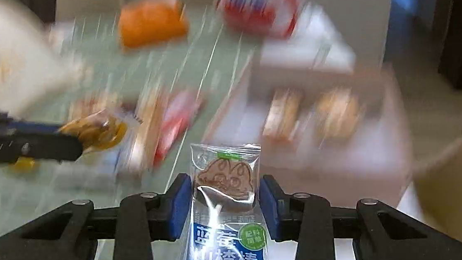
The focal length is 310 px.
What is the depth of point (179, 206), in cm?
10.4
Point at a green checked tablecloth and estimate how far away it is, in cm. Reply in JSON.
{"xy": [203, 52], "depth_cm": 61.1}
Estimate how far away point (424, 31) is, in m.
2.619
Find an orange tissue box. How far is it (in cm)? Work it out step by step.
Location: (149, 22)
Edges: (118, 28), (184, 13)
Apparent size = √((184 - 118)² + (28 - 13)²) = 68 px
Physical size ≈ 14.9 cm
Depth = focal length · physical size / apparent size = 310 · 14.9 / 68 = 67.9 cm
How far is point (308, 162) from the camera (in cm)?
26.5
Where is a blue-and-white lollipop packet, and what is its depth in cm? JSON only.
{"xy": [225, 201], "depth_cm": 13.6}
